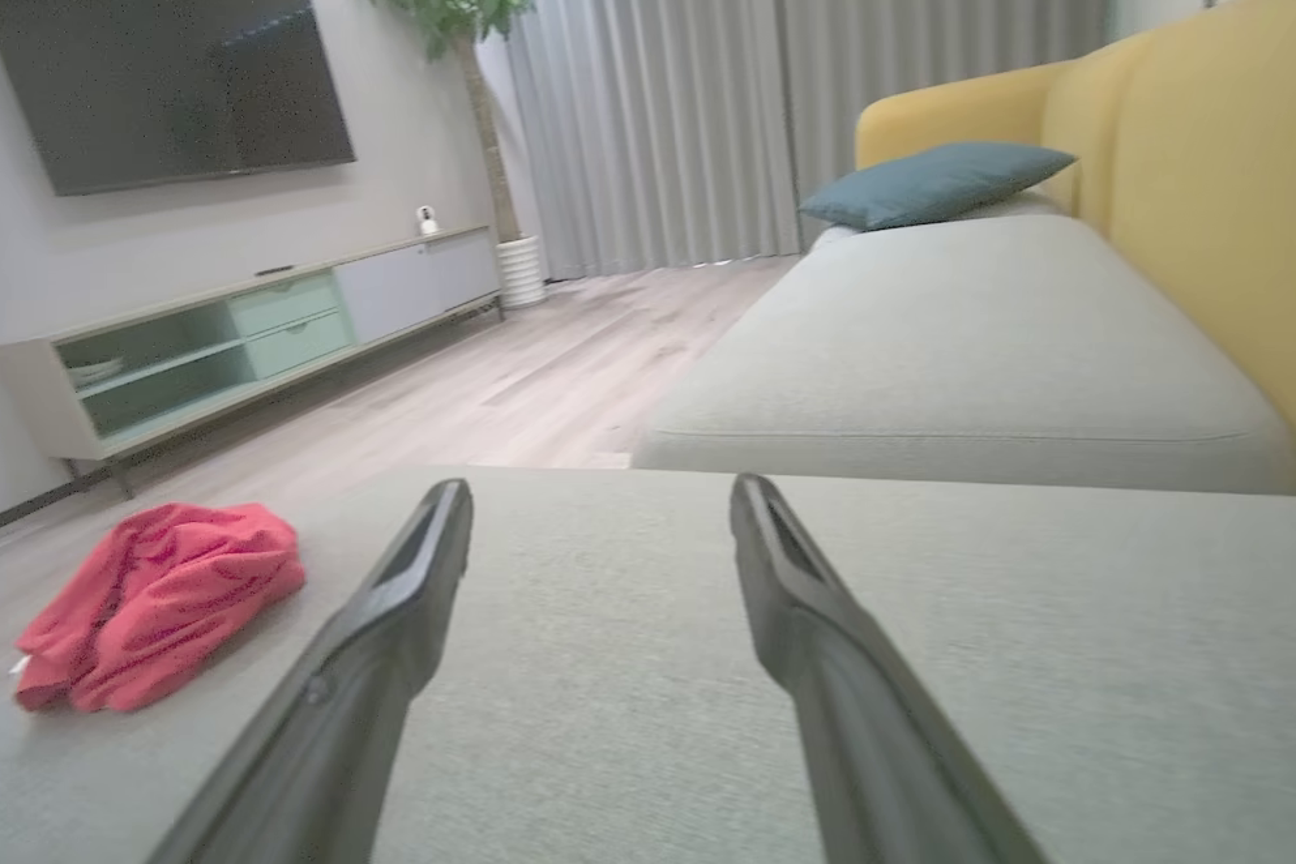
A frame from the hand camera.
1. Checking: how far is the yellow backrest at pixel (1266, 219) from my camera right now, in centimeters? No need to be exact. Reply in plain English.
The yellow backrest at pixel (1266, 219) sits 56 cm from the camera.
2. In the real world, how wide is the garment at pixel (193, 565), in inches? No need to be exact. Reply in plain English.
To grasp the garment at pixel (193, 565), the gripper must open about 4 in.
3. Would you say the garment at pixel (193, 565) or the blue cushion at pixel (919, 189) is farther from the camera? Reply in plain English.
Checking the garment at pixel (193, 565) against the blue cushion at pixel (919, 189), the farther from the camera turns out to be the blue cushion.
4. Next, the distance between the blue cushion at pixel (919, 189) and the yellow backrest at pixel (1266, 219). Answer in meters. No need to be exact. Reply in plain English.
The distance of the blue cushion at pixel (919, 189) from the yellow backrest at pixel (1266, 219) is about 0.97 m.
